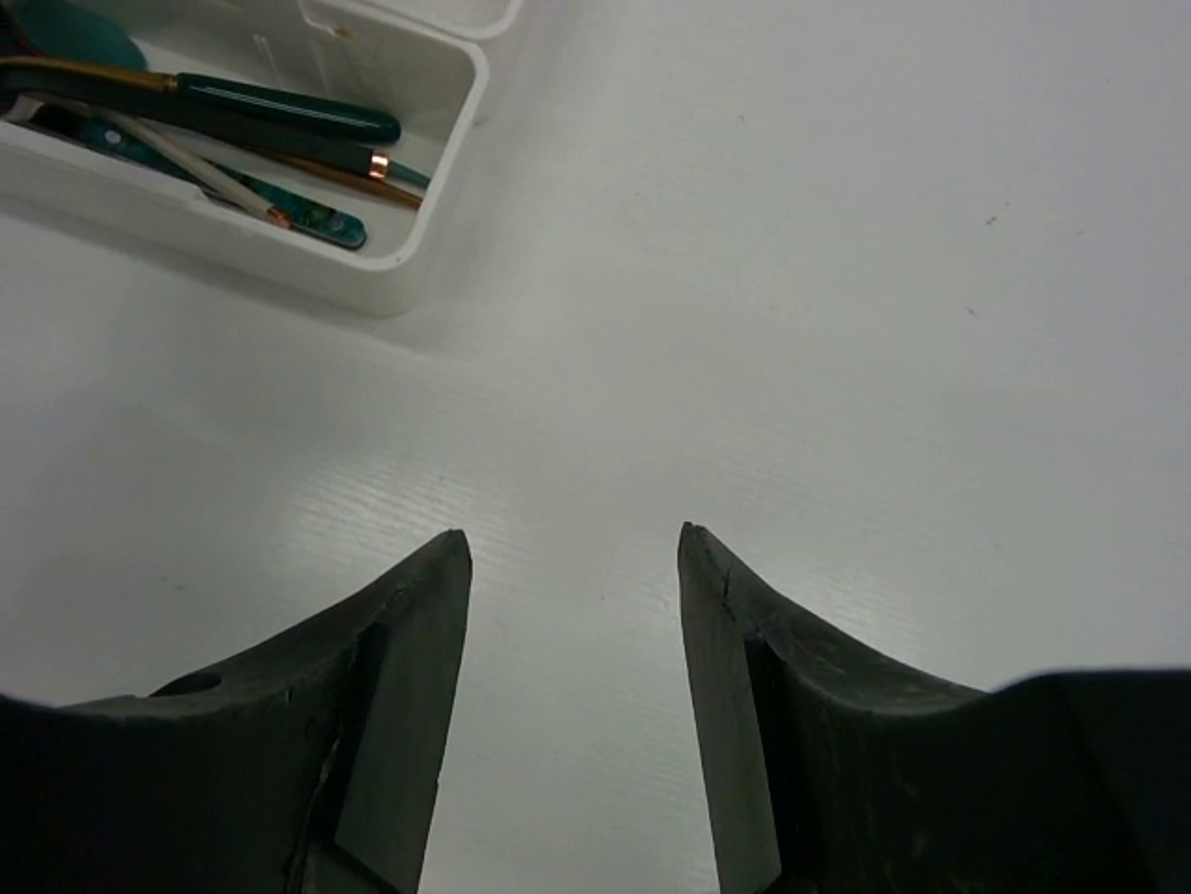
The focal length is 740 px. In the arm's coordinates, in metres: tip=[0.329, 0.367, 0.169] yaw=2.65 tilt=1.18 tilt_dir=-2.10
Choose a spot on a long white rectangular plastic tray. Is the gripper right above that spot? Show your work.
Long white rectangular plastic tray: pixel (419, 261)
Going straight down, the gripper lands at: (551, 611)
Offset right in the image: about -0.050 m
Offset up in the image: about 0.115 m
Image right, in the arm's axes = (cos(yaw), sin(yaw)) = (cos(2.65), sin(2.65)) = (-0.882, 0.472)
Image up, in the arm's axes = (-sin(yaw), cos(yaw)) = (-0.472, -0.882)
Move = offset right * image right + offset up * image up = -0.050 * (-0.882, 0.472) + 0.115 * (-0.472, -0.882) = (-0.010, -0.125) m
Target = tip + move = (0.329, 0.367) + (-0.010, -0.125) = (0.319, 0.242) m
Length of the move = sqrt((-0.010)^2 + (-0.125)^2) = 0.125 m
Lined up (within 0.02 m)? 0.125 >= 0.02, so no
